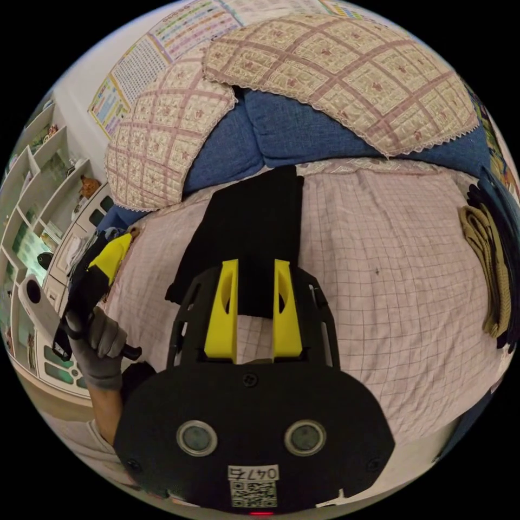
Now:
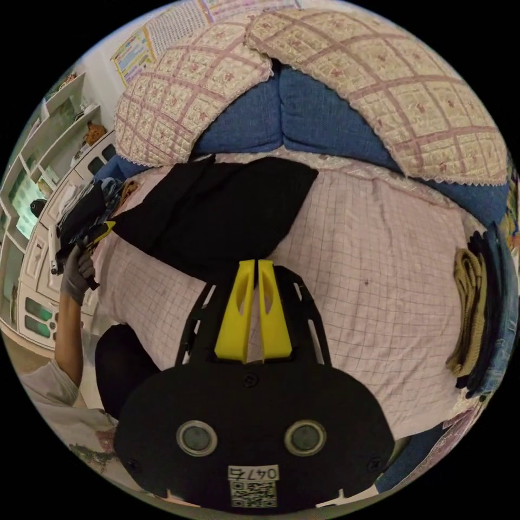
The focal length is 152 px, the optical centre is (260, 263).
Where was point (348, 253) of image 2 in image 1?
[350, 247]
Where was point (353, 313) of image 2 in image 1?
[372, 306]
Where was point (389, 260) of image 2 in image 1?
[393, 242]
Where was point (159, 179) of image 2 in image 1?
[158, 220]
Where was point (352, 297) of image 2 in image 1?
[367, 290]
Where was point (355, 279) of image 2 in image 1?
[364, 271]
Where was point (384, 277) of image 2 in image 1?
[394, 260]
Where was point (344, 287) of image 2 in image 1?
[355, 282]
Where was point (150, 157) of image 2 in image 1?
[146, 202]
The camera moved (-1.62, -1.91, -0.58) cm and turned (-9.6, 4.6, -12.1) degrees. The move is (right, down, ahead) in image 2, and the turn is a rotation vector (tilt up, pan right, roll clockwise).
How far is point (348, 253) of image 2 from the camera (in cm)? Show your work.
Same point in image 1: (350, 247)
Lens distortion: too large to triangulate
Depth by eye ≈ 25.6 cm
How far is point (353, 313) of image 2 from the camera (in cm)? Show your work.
Same point in image 1: (372, 306)
Lens distortion: too large to triangulate
Depth by eye ≈ 21.6 cm
